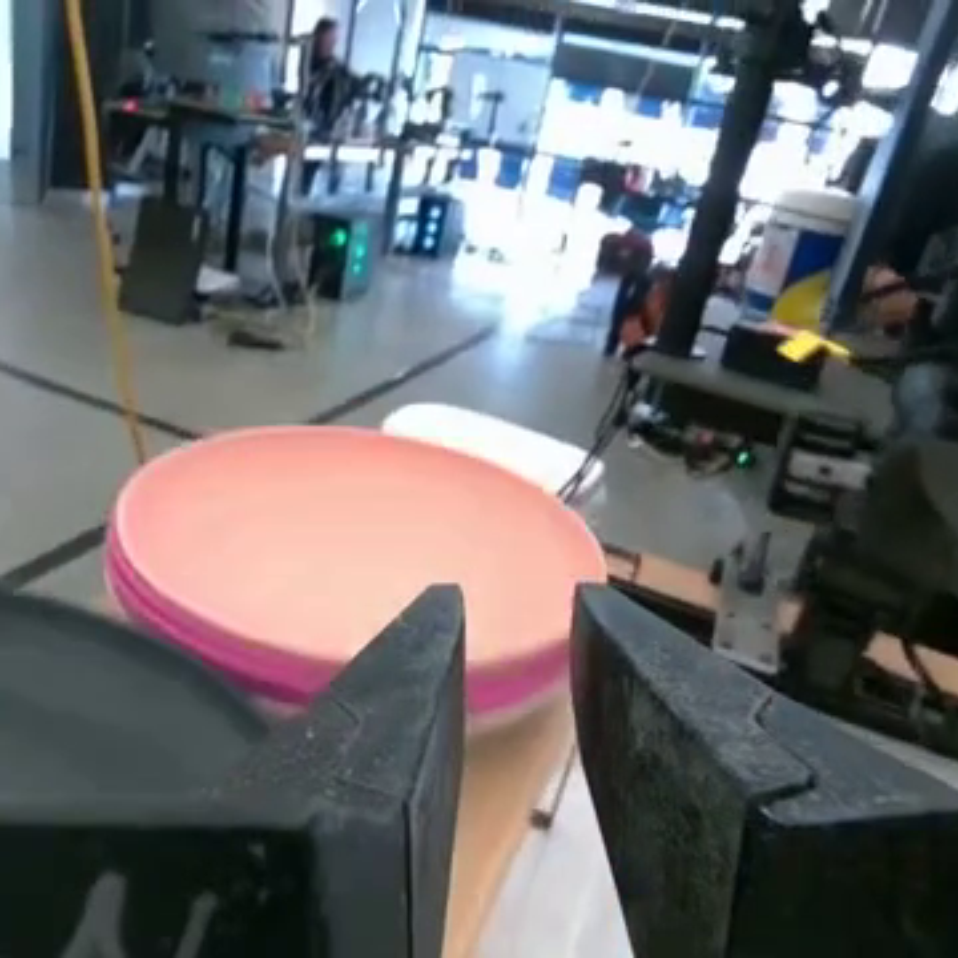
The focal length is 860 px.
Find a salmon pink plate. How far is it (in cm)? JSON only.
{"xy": [291, 528], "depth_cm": 37.3}
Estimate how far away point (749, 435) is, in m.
0.952
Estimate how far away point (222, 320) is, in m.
3.636
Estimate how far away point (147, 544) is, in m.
0.313
